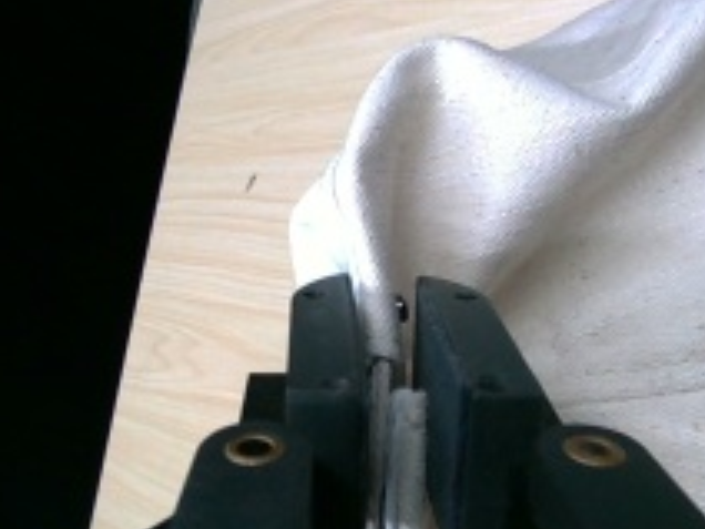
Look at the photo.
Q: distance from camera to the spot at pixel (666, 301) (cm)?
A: 15.6 cm
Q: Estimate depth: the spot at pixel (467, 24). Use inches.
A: 17.1 in
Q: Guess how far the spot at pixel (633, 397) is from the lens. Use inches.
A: 6.3 in
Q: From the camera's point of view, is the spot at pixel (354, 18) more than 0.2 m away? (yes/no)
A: yes
